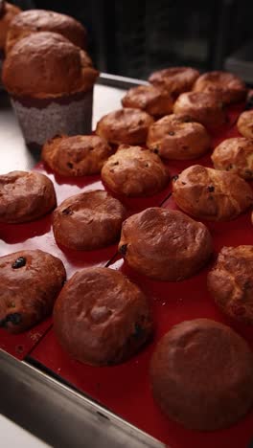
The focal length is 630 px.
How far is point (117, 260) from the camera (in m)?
0.55
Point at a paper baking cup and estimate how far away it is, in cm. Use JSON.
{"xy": [53, 117], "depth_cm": 67.4}
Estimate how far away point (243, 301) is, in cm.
49.9
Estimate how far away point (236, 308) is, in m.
0.50
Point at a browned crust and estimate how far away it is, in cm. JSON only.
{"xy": [102, 317], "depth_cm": 48.1}
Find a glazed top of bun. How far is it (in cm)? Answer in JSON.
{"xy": [47, 67], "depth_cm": 64.1}
